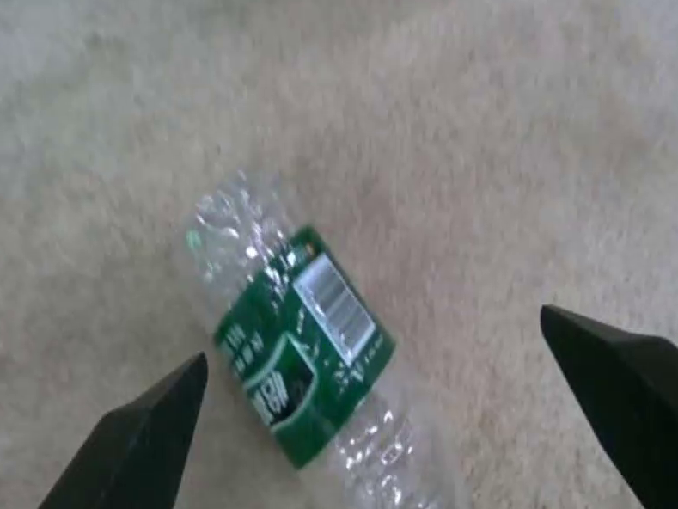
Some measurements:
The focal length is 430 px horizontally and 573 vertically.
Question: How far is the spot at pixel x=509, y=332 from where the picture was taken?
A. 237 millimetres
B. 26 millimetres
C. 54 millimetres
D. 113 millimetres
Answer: A. 237 millimetres

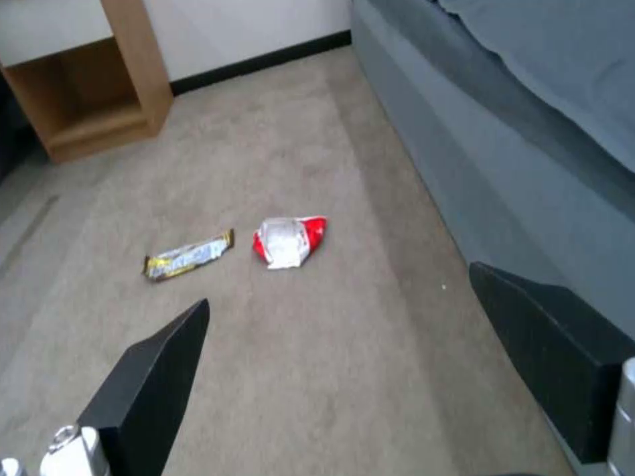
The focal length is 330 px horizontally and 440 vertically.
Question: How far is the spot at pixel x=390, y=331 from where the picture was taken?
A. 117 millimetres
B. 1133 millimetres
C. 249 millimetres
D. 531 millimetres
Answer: D. 531 millimetres

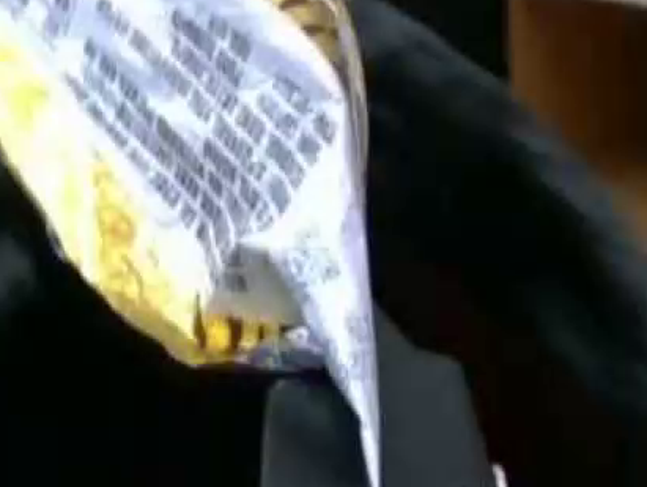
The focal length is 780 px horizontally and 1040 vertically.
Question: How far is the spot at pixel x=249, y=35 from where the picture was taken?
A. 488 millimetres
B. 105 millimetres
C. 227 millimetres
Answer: B. 105 millimetres

